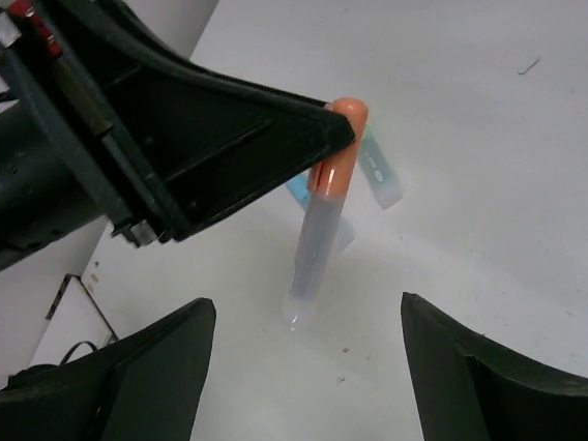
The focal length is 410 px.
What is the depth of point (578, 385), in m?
0.07
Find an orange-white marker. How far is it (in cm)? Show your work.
Location: (330, 176)
Edges: (307, 207), (339, 215)
Apparent size = √((339 − 307)² + (215 − 207)²) = 33 px
Real size ≈ 1.5 cm
Distance from the camera = focal length × real size / apparent size = 410 × 1.5 / 33 = 18.6 cm
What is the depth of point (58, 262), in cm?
72.6
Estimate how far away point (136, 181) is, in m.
0.15
